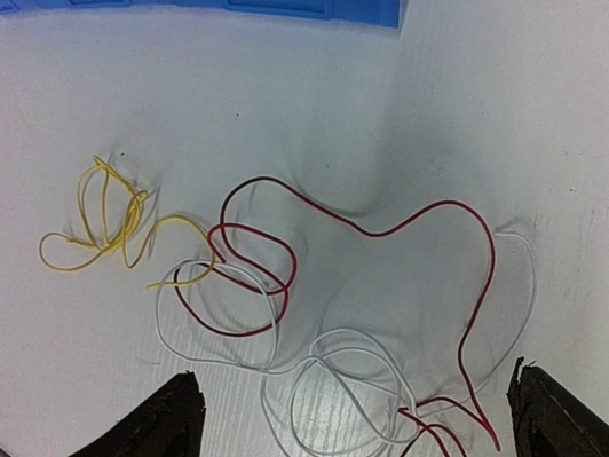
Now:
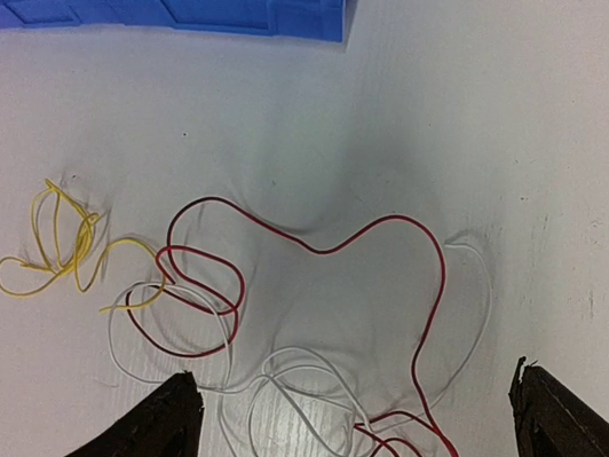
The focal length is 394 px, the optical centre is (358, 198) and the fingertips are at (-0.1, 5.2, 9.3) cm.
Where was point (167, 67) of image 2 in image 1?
[220, 48]
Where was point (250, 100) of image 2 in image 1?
[304, 83]
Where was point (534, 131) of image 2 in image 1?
[583, 123]
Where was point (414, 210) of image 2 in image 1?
[467, 196]
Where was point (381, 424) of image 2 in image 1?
[424, 409]
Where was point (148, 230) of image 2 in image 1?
[198, 209]
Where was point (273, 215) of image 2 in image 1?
[326, 197]
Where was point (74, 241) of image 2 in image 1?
[122, 218]
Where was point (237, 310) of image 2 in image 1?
[287, 290]
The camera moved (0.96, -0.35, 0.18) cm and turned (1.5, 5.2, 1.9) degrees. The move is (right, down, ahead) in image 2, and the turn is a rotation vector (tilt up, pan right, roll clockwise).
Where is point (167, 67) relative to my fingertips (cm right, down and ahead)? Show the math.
Same point in image 1: (220, 48)
Lens distortion: too large to triangulate
Depth by eye: about 23.6 cm
Right of the camera: about -12.9 cm
Down from the camera: about -8.9 cm
Offset = (right, down, depth) - fingertips = (-12.9, -8.9, 23.6) - (-0.1, 5.2, 9.3) = (-12.8, -14.1, 14.3) cm
Between the fingers? no
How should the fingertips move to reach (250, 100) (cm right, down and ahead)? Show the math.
Same point in image 1: (304, 83)
Lens distortion: too large to triangulate
Depth by eye: about 23.3 cm
Right of the camera: about -6.7 cm
Down from the camera: about -6.1 cm
Offset = (right, down, depth) - fingertips = (-6.7, -6.1, 23.3) - (-0.1, 5.2, 9.3) = (-6.6, -11.3, 14.0) cm
Between the fingers? no
